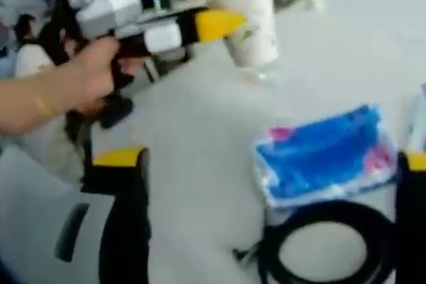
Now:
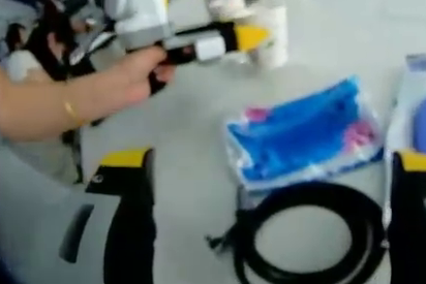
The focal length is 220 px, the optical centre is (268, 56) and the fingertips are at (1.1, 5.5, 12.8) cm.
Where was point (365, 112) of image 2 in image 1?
[384, 138]
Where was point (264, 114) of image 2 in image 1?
[287, 133]
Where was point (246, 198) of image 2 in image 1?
[273, 215]
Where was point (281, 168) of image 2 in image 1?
[305, 187]
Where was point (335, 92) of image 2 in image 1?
[357, 118]
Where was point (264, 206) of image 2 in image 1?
[289, 222]
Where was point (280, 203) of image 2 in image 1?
[303, 220]
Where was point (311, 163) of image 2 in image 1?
[333, 183]
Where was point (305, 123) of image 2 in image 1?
[328, 145]
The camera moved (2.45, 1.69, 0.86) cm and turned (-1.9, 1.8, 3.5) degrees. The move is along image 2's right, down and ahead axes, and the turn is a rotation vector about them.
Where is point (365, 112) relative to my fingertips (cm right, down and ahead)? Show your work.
Match in image 1: (384, 138)
Lens distortion: too large to triangulate
Estimated depth ≈ 18.8 cm
Right of the camera ≈ 9.1 cm
Down from the camera ≈ 5.3 cm
From the fingertips = (right, down, depth) - fingertips = (9.1, 5.3, 18.8) - (1.1, 5.5, 12.8) = (8.0, -0.2, 6.0) cm
Would the fingertips close on that exact spot? no
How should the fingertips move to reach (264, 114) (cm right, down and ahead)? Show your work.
Match in image 1: (287, 133)
Lens distortion: too large to triangulate
Estimated depth ≈ 24.2 cm
Right of the camera = (x - centre x) * depth / focal length = (264 - 268) * 24.2 / 220 = -0.4 cm
Down from the camera = (y - centre y) * depth / focal length = (114 - 56) * 24.2 / 220 = 6.4 cm
From the fingertips = (right, down, depth) - fingertips = (-0.4, 6.4, 24.2) - (1.1, 5.5, 12.8) = (-1.5, 0.9, 11.4) cm
Would the fingertips close on that exact spot? no
